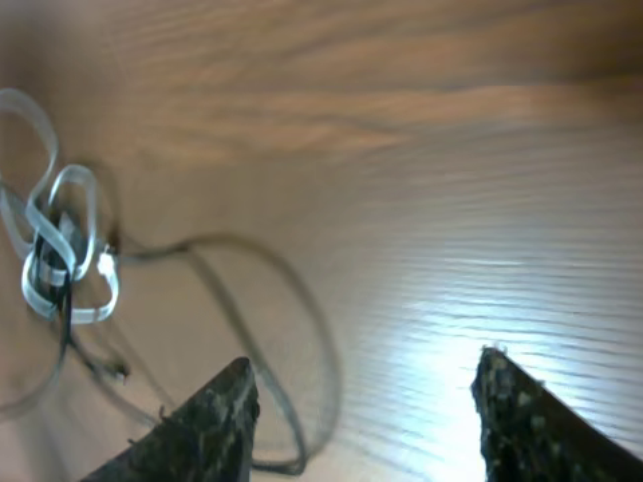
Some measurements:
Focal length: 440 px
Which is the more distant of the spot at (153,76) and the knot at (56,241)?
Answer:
the knot at (56,241)
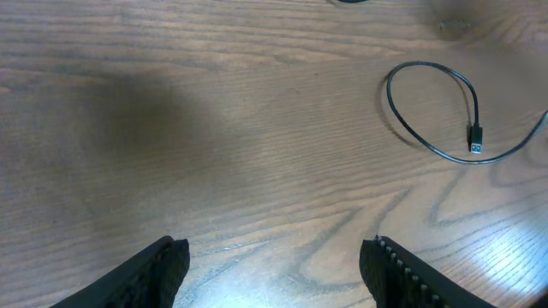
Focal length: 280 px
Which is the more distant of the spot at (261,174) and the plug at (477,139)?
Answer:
the plug at (477,139)
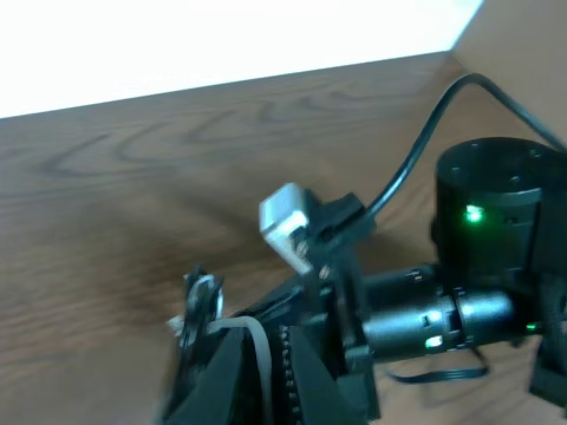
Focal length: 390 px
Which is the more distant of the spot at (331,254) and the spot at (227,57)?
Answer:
the spot at (227,57)
